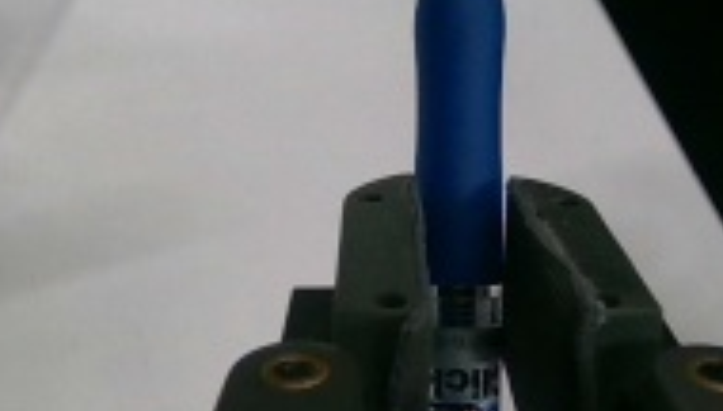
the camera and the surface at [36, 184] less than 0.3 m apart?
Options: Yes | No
Yes

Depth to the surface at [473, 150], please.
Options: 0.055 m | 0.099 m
0.099 m

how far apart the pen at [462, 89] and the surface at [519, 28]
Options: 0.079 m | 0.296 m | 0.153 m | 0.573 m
0.296 m

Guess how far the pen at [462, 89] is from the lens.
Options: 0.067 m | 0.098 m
0.098 m

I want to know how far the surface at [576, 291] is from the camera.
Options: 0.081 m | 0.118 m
0.081 m

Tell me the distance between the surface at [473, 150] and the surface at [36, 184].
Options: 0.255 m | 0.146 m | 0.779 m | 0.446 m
0.146 m

